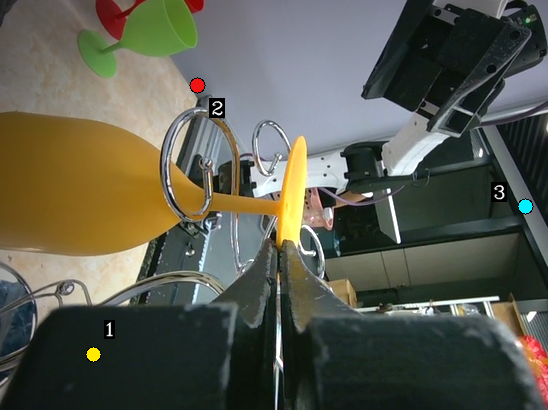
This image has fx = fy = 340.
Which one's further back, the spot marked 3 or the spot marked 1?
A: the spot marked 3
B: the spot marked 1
A

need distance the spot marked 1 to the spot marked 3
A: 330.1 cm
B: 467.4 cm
B

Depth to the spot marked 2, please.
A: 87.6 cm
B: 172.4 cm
A

